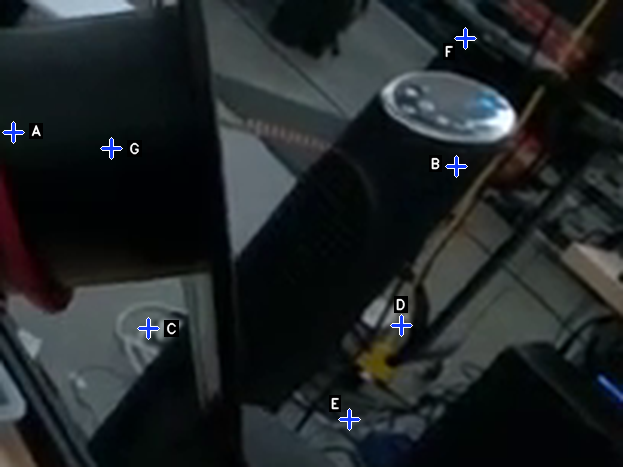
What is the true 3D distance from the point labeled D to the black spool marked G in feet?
8.6
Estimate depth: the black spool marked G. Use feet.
0.4
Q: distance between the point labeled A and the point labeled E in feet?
8.1
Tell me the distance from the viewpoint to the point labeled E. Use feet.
8.3
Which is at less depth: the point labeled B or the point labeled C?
point labeled B
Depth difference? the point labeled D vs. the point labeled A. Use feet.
8.6
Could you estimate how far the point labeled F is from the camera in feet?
9.0
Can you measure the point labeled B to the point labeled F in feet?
6.1
